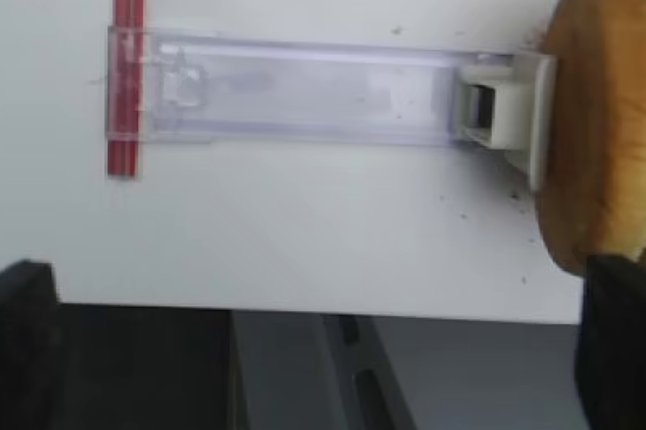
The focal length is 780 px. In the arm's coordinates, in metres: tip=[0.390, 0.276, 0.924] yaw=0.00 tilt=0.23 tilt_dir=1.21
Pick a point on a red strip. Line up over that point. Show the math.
Red strip: at (126, 81)
Where the gripper would land: (276, 139)
Offset right in the picture ~ -0.051 m
Offset up in the picture ~ 0.022 m
Picture right, in the arm's axes = (cos(yaw), sin(yaw)) = (cos(0.00), sin(0.00)) = (1.000, 0.000)
Picture up, in the arm's axes = (-sin(yaw), cos(yaw)) = (0.000, 1.000)
Move = offset right * picture right + offset up * picture up = -0.051 * (1.000, 0.000) + 0.022 * (0.000, 1.000) = (-0.051, 0.022) m
Goal = tip + move = (0.390, 0.276) + (-0.051, 0.022) = (0.339, 0.298) m
Length of the move = sqrt((-0.051)**2 + 0.022**2) = 0.056 m
Already lined up (within 0.02 m)? 0.056 >= 0.02, so no
